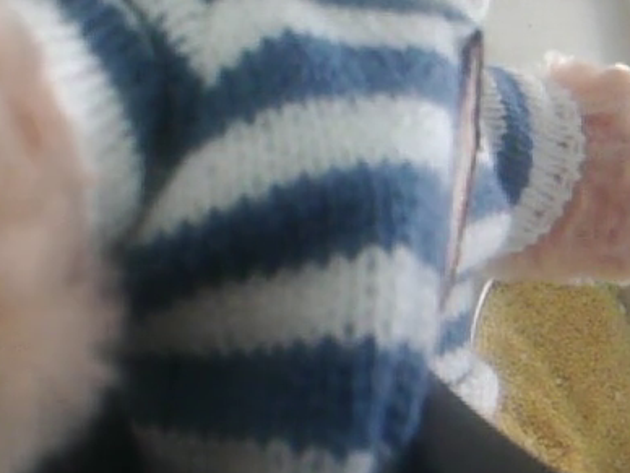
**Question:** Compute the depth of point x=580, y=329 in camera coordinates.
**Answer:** Approximately 0.295 meters

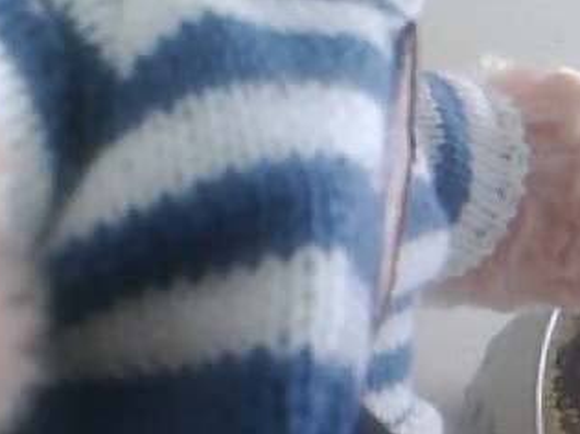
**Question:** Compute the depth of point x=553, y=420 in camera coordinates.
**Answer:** Approximately 0.256 meters

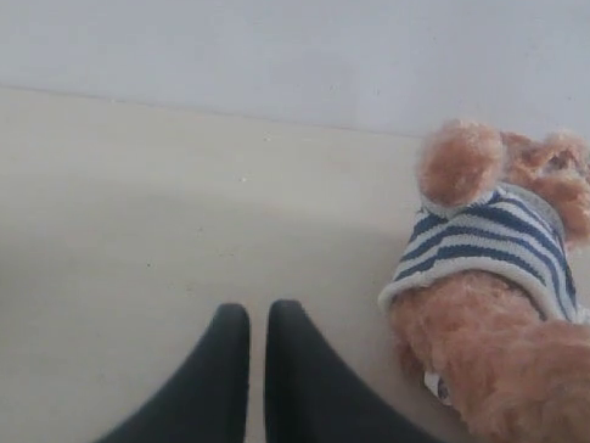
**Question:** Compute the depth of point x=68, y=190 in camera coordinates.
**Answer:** Approximately 0.495 meters

